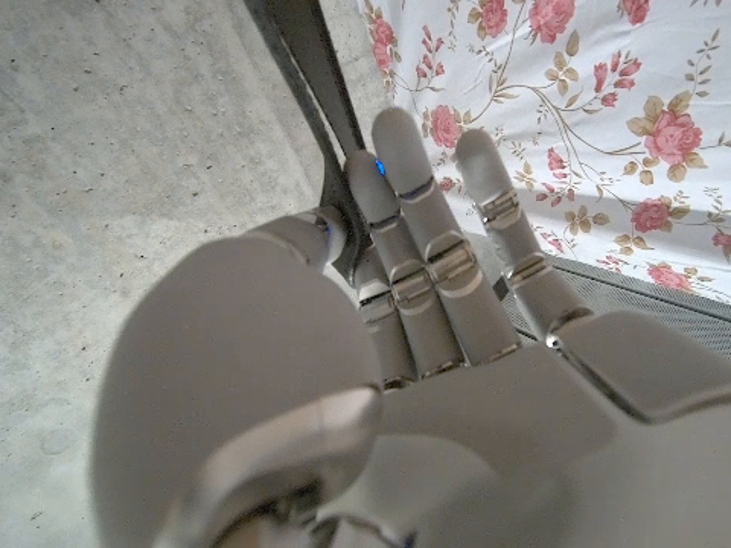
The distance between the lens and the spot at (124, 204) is 26 in.
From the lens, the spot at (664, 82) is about 14 in away.
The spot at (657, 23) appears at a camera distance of 14 in.
